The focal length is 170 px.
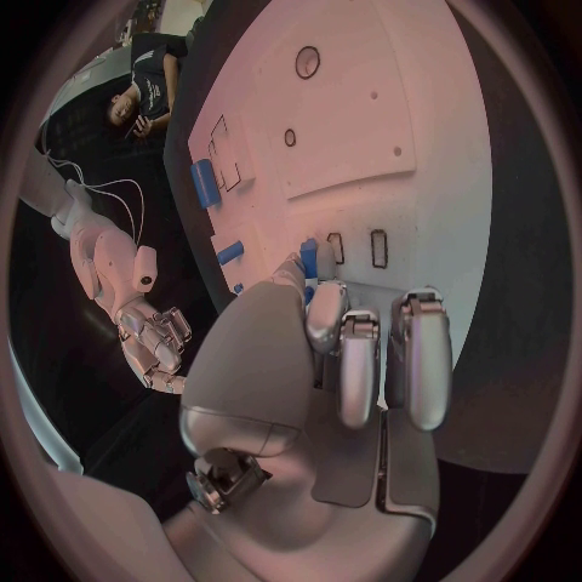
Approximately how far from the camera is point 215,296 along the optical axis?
1.600 feet

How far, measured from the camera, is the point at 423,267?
9.6cm

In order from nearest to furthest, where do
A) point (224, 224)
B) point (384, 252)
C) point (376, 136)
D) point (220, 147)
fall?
point (376, 136)
point (384, 252)
point (220, 147)
point (224, 224)

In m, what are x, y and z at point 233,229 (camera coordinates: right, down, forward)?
(-0.089, -0.077, 0.232)

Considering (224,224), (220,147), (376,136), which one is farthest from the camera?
(224,224)

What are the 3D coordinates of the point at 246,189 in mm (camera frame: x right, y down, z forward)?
(-56, -101, 181)

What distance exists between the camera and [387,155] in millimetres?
79

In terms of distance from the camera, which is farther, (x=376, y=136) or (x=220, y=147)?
(x=220, y=147)

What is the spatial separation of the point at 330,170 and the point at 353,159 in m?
0.019

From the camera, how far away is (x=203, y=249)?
1.288 ft

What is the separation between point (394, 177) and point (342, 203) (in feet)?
0.140

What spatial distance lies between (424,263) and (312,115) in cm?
11.9

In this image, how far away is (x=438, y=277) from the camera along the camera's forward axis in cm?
9.0

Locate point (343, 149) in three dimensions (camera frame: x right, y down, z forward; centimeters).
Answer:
(3.5, -7.9, 9.4)

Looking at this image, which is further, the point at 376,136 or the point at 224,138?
the point at 224,138

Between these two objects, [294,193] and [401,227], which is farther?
[294,193]

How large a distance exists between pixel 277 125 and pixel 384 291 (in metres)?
0.148

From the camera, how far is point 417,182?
0.077m

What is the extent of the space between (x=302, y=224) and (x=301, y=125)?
7.2 cm

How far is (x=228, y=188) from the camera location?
0.171 meters

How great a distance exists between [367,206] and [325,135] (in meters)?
0.052

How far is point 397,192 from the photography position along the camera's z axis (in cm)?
8.9

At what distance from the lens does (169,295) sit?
0.798 meters
